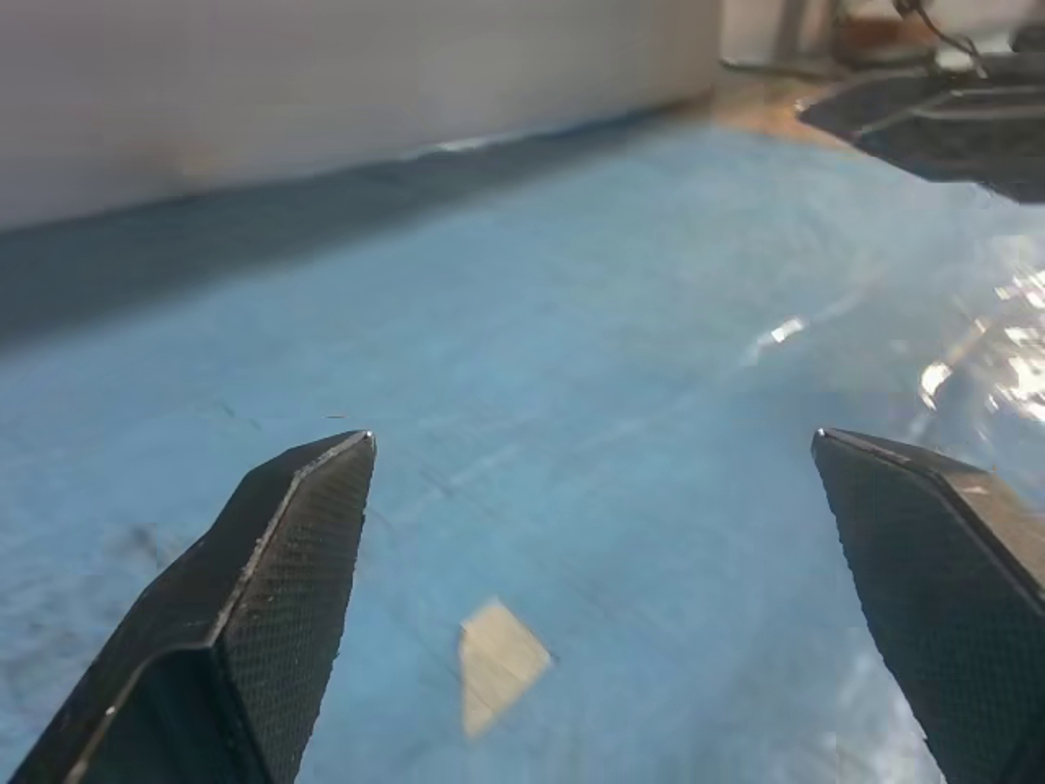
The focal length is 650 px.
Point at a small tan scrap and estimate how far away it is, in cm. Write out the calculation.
Position in the image: (497, 659)
Edge pixels: (459, 643), (517, 701)
Size in pixels = √((517 − 459)² + (701 − 643)²) = 82 px
Actual size ≈ 2.3 cm
Depth = focal length × actual size ÷ size in pixels = 650 × 2.3 ÷ 82 = 18.2 cm
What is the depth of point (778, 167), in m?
0.549
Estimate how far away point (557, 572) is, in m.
0.197
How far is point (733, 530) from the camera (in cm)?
20.5
